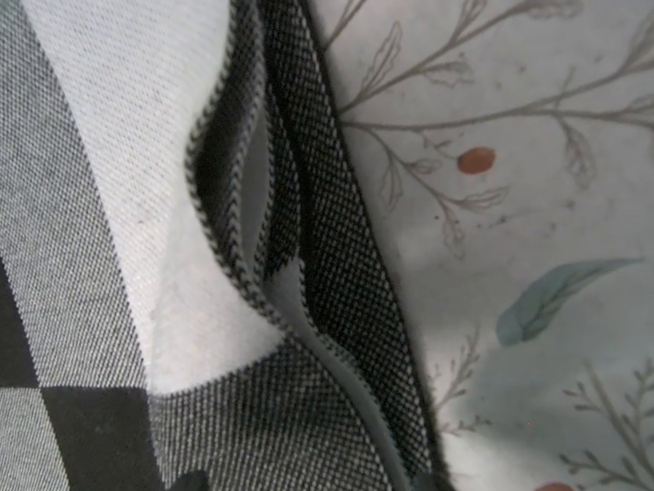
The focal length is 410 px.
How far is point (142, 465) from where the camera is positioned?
156 mm

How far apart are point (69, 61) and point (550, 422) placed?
168 mm

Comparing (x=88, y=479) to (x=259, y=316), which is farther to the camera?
(x=88, y=479)

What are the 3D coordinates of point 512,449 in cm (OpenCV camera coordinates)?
(4.9, 5.1, 10.8)

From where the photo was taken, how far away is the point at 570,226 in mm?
95

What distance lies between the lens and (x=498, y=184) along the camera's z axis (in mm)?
101

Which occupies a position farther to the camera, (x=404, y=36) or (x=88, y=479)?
(x=88, y=479)

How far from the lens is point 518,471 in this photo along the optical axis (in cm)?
10.8

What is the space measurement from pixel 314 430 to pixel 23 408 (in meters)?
0.169

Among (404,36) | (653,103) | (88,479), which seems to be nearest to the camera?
(653,103)

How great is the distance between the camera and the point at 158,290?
0.394 ft

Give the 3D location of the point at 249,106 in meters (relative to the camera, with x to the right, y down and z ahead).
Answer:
(-0.018, -0.030, 0.096)

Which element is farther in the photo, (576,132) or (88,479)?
(88,479)

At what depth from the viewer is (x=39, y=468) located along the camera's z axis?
0.191m

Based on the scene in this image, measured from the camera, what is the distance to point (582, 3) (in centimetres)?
8.9

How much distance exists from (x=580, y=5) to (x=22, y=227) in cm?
19.3

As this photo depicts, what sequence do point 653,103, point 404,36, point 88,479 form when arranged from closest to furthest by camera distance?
point 653,103 → point 404,36 → point 88,479

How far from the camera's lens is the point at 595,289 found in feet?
0.310

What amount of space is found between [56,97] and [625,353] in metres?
0.175

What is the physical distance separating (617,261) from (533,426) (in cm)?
4.4

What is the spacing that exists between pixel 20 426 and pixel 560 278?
0.785 feet

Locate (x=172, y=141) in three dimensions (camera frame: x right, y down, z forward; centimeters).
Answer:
(-4.4, -2.7, 11.5)

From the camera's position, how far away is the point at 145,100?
4.57 inches
